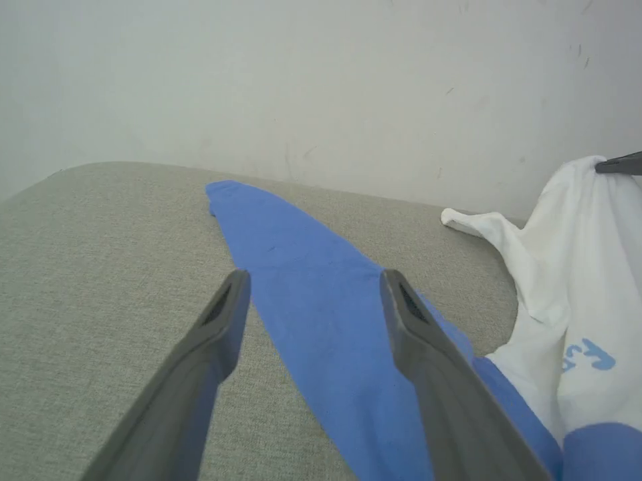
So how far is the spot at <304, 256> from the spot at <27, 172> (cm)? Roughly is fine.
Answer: 71 centimeters.
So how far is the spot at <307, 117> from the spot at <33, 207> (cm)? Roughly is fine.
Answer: 38 centimeters.
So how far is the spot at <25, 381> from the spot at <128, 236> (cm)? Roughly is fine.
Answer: 14 centimeters.
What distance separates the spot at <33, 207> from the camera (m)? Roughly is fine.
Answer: 0.34 meters.
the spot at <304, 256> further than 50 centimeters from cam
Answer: Nope.
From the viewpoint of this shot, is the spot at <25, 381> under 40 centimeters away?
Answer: Yep.
